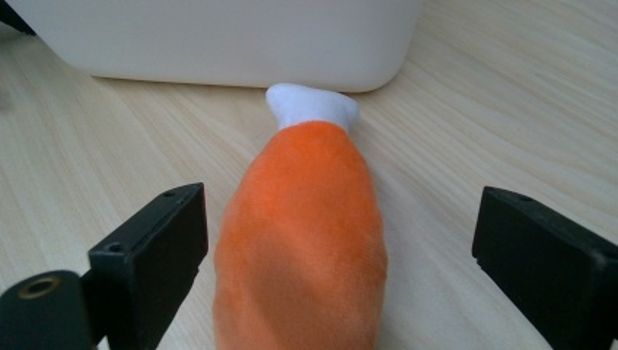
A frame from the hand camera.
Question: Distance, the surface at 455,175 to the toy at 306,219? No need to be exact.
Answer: 4 inches.

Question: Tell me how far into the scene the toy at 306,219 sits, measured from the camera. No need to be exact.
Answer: 5 inches.

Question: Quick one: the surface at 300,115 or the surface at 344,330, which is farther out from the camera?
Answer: The surface at 300,115.

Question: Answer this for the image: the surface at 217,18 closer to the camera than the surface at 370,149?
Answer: Yep.

